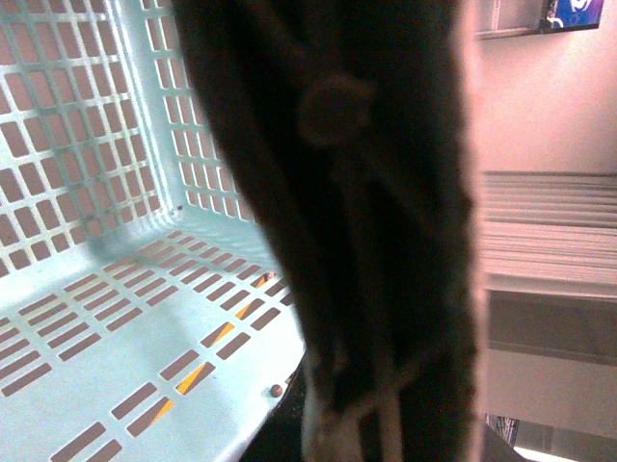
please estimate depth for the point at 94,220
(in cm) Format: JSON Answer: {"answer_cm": 30.4}
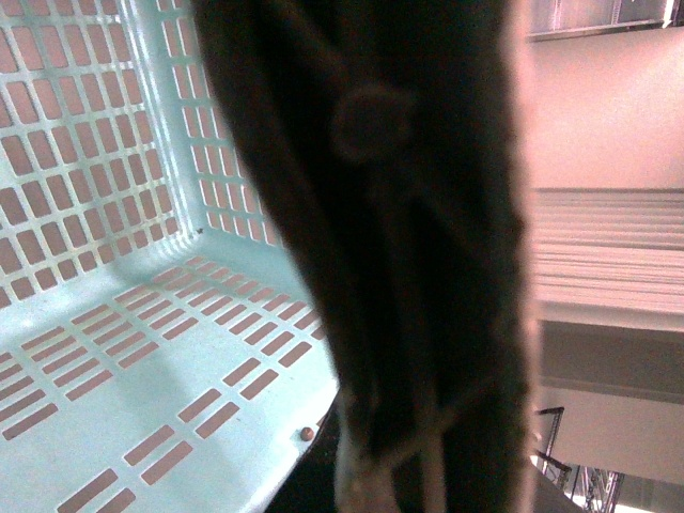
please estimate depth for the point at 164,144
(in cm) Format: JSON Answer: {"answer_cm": 31.6}
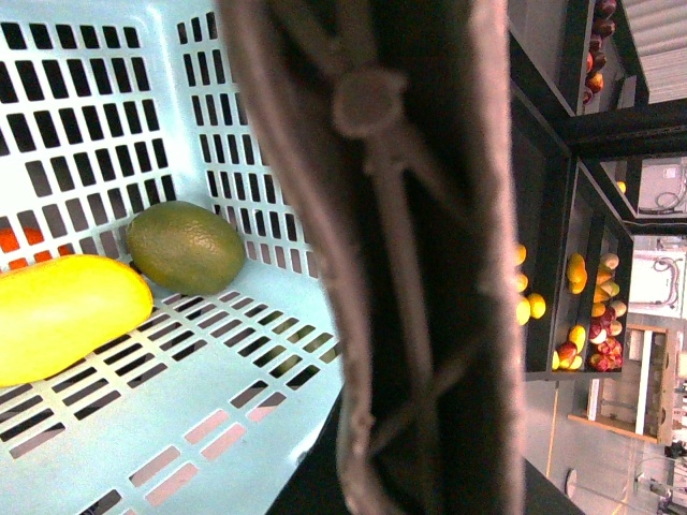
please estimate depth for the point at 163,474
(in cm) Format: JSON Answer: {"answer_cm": 19.5}
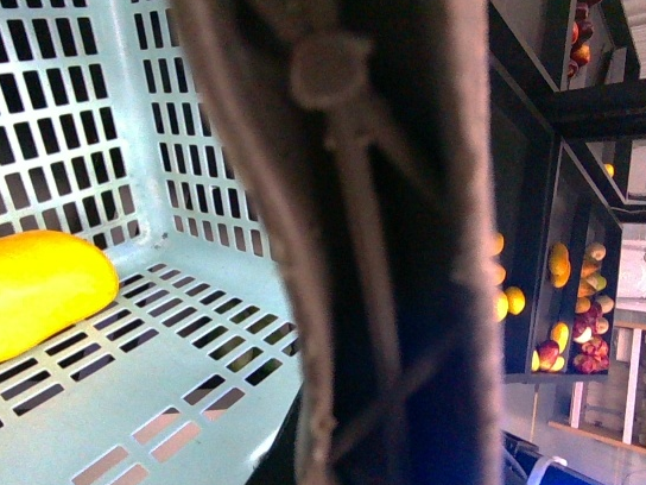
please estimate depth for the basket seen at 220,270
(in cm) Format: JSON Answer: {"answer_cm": 32.6}
